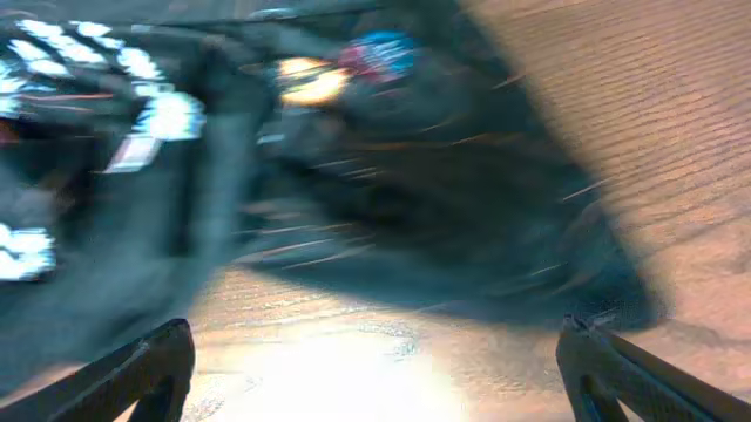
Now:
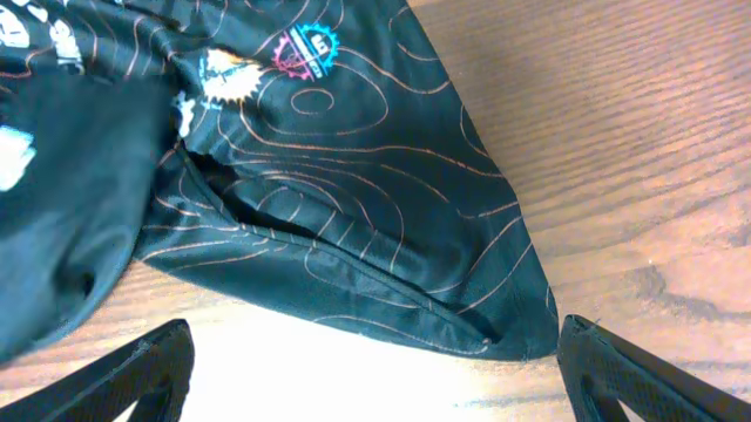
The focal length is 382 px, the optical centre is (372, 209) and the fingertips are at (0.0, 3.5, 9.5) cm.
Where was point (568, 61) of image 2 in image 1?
[567, 92]
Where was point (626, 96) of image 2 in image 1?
[623, 126]
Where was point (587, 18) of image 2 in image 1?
[583, 51]
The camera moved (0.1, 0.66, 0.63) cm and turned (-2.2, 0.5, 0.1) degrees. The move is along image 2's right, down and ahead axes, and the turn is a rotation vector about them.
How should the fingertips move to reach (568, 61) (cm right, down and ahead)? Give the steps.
Match in image 1: (567, 92)
Lens distortion: small
Corrected for the turn = (567, 92) rotated by (2.2, -0.5, -0.1) degrees = (565, 76)
Disparity in y = 76 - 61 = 15 px
Pixels from centre = 76 - 209 = -133 px
Depth = (focal length · move down - pixels from centre · move ahead) / disparity = (382 · 0.66 - (-133) · 0.63) / 15 = (252.12 - (-83.79)) / 15 = 335.91 / 15 = 22.4 cm
Right of the camera ≈ 11.6 cm
Down from the camera ≈ -8.8 cm
From the fingertips = (right, down, depth) - fingertips = (11.6, -8.8, 22.4) - (0.0, 3.5, 9.5) = (11.6, -12.3, 12.9) cm
Between the fingers? no
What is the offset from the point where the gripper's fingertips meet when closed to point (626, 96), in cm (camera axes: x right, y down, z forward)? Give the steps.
Match in image 1: (623, 126)
Lens distortion: small
Corrected for the turn = (623, 126) rotated by (2.2, -0.5, -0.1) degrees = (620, 111)
Disparity in y = 111 - 96 = 15 px
Pixels from centre = 111 - 209 = -98 px
Depth = (focal length · move down - pixels from centre · move ahead) / disparity = (382 · 0.66 - (-98) · 0.63) / 15 = (252.12 - (-61.74)) / 15 = 313.86 / 15 = 20.9 cm
Right of the camera ≈ 14.1 cm
Down from the camera ≈ -6.3 cm
From the fingertips = (right, down, depth) - fingertips = (14.1, -6.3, 20.9) - (0.0, 3.5, 9.5) = (14.1, -9.8, 11.4) cm
Between the fingers? no
